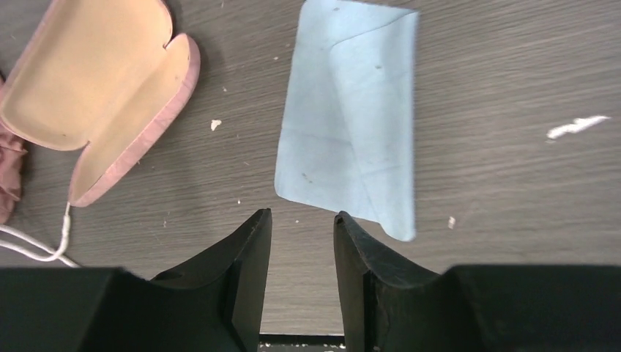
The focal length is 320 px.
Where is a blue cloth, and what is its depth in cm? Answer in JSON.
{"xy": [351, 125], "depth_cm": 21.4}
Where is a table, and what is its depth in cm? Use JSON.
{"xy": [512, 59], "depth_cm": 18.1}
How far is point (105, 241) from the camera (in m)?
0.303
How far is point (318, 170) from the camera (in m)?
0.230
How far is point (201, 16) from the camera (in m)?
0.219
